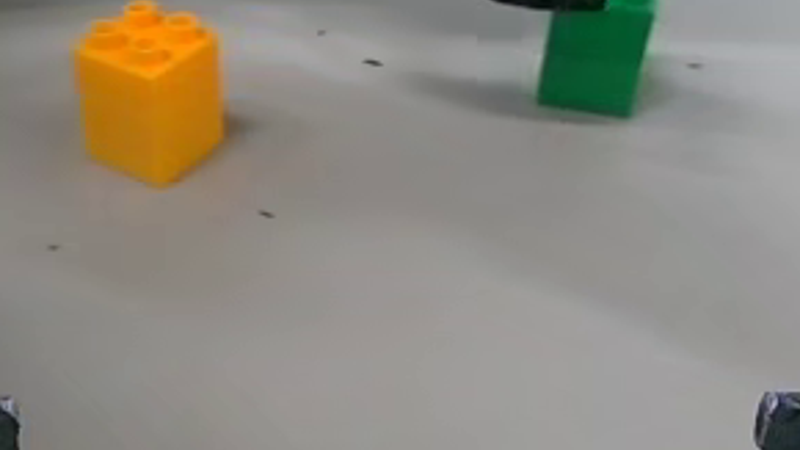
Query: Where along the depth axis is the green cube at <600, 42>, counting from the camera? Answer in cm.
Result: Roughly 33.0 cm from the viewpoint.
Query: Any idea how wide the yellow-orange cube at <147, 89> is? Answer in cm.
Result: My estimate is 4.1 cm.
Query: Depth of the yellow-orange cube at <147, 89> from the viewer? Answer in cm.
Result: Somewhere near 29.2 cm.
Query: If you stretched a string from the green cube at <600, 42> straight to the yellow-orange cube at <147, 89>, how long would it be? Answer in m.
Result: It comes to 0.140 m.
